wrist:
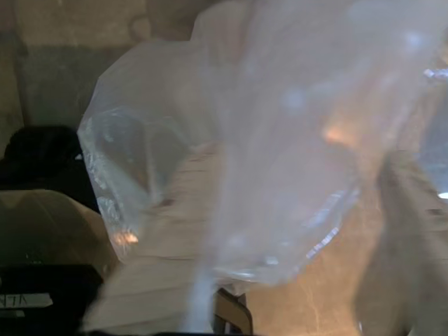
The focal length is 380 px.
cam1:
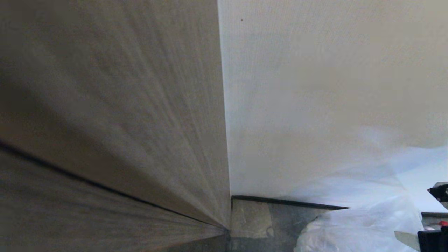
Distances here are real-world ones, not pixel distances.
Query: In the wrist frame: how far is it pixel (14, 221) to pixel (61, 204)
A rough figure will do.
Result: 2 inches
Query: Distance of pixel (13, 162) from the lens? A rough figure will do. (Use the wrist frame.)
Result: 19 inches
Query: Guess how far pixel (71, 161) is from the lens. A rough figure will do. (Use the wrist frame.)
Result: 20 inches
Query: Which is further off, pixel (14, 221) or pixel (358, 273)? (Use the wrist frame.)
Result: pixel (358, 273)
